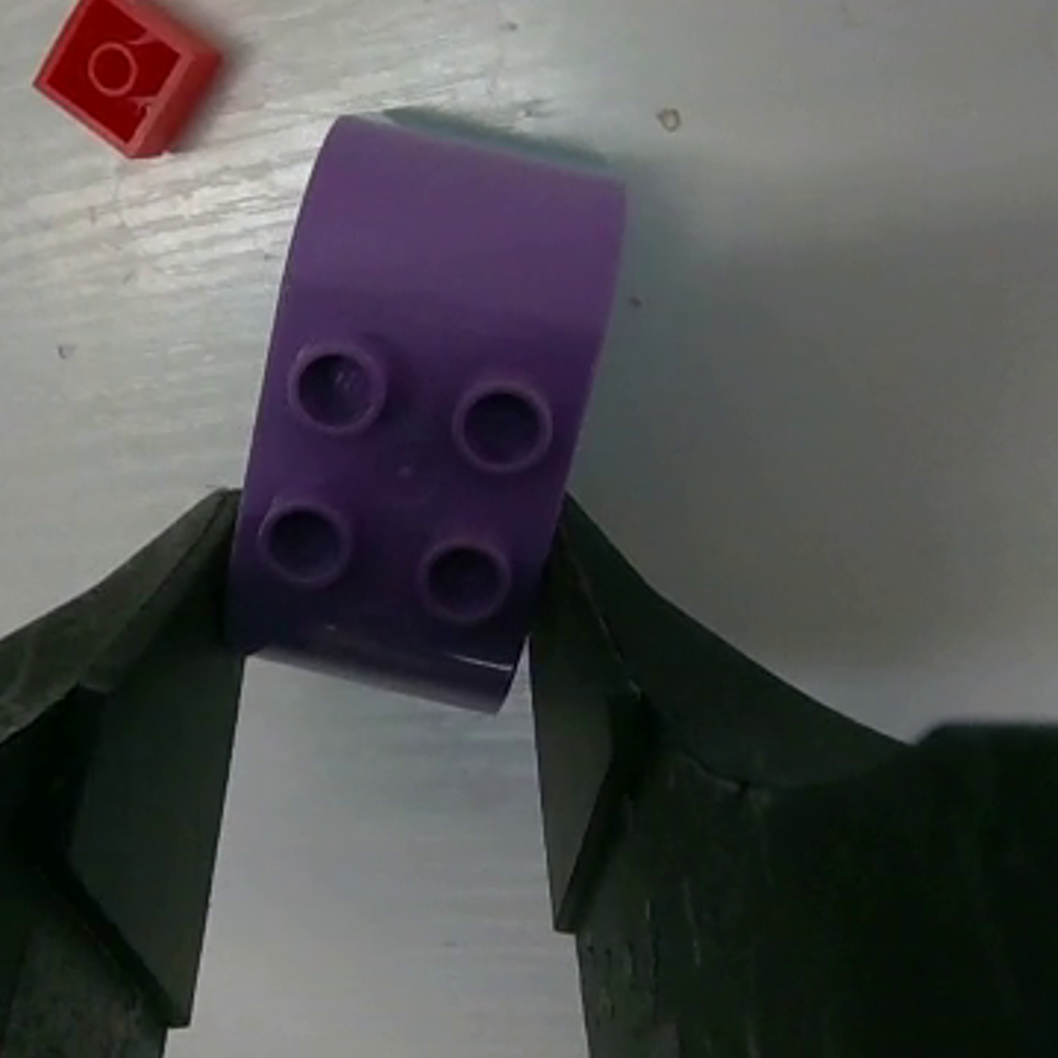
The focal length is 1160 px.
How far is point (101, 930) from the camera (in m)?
0.08
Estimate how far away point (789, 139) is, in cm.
13.7
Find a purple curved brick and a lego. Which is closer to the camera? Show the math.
Purple curved brick: pixel (448, 286), depth ≈ 11.6 cm
Lego: pixel (127, 66), depth ≈ 14.5 cm
Comparison: 11.6 < 14.5
Closer: purple curved brick
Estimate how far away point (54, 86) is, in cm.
14.3
